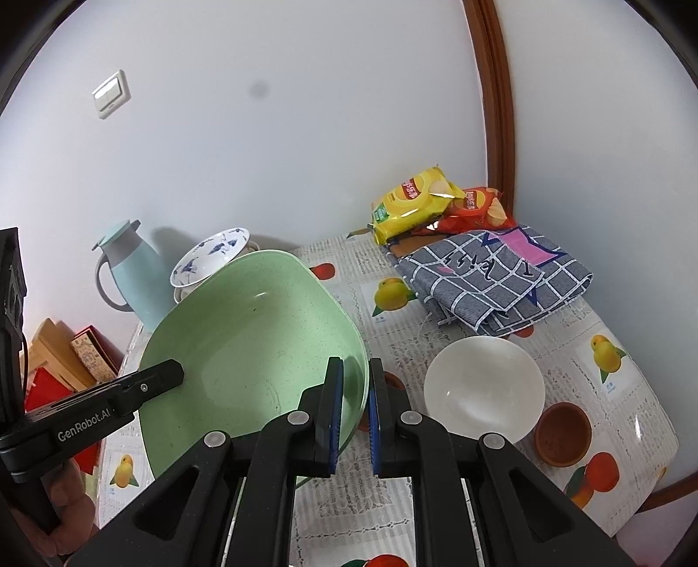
Which is nearer in depth, the point at (326, 377) or the point at (289, 100)?
The point at (326, 377).
Which one is more in the foreground, the point at (193, 251) or the point at (480, 244)?
The point at (480, 244).
does the point at (374, 287) sit further than 59 cm away from the lens
Write 1 for yes and 0 for no.
0
So is the point at (313, 169) further from the camera than 100 cm, would you say? Write 1 for yes and 0 for no.
0
Straight-line distance, the point at (313, 169) to the point at (193, 251) (centimetres)? Round it.
About 31 cm.
Let me know the depth of the point at (184, 268). I need it in centimetres. Round it.
About 47 cm.
